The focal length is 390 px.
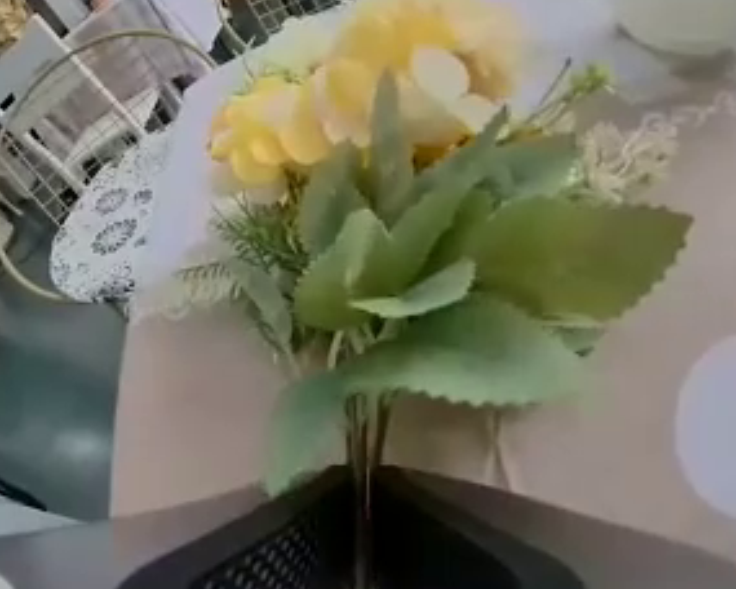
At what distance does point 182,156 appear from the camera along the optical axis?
0.27 meters

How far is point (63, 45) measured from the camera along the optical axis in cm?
77.2

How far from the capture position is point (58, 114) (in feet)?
3.84

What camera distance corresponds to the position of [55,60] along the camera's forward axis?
79.2 cm

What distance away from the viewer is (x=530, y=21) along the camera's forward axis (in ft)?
0.71

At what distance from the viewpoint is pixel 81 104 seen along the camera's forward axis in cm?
115.2
